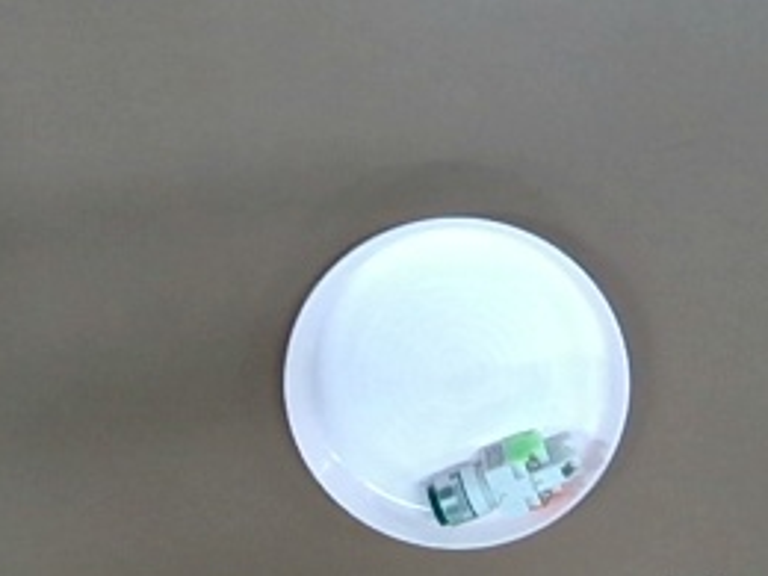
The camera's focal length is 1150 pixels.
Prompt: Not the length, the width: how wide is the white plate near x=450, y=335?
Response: Best guess: 0.185 meters.

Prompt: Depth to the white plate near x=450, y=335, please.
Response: Roughly 0.624 meters from the viewpoint.

